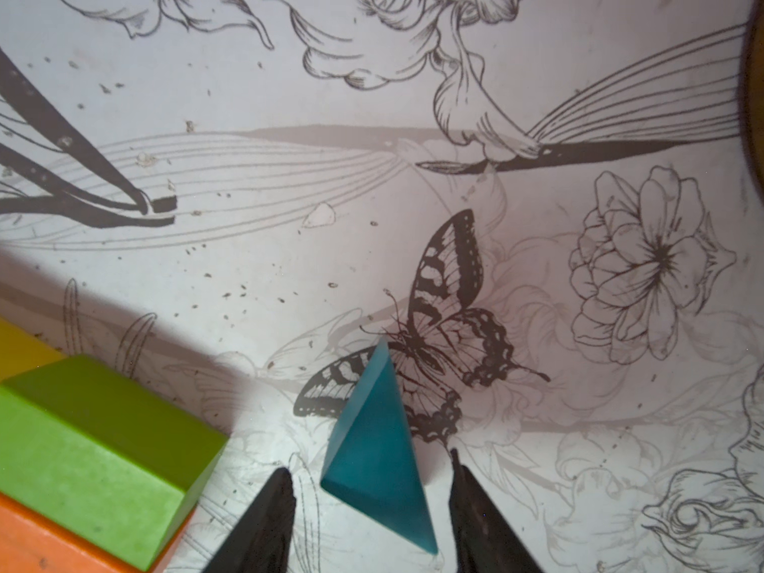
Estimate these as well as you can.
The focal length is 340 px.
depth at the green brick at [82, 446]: 0.10 m.
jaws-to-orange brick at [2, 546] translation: 0.11 m left, 0.02 m down, 0.01 m back.
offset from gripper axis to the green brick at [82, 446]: 0.08 m left, 0.01 m up.
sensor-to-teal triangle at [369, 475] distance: 0.09 m.
